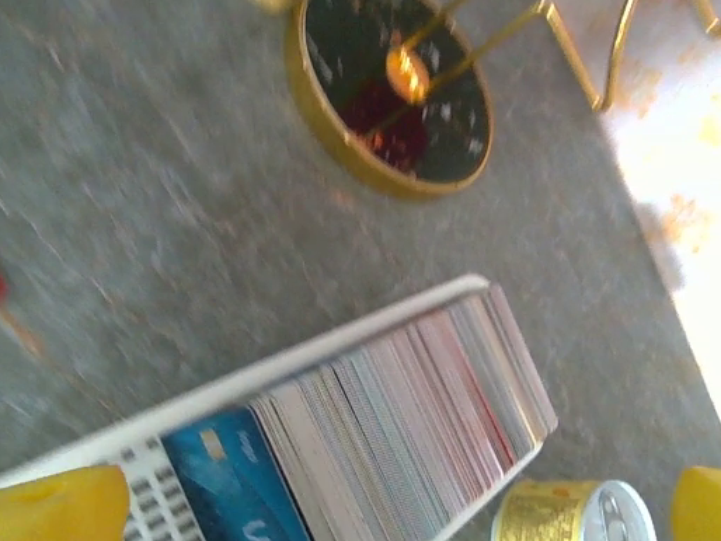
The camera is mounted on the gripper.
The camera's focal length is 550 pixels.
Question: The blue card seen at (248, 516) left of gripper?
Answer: Yep.

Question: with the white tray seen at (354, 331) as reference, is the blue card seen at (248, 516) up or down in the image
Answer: down

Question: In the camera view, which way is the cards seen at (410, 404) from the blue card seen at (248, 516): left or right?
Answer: right

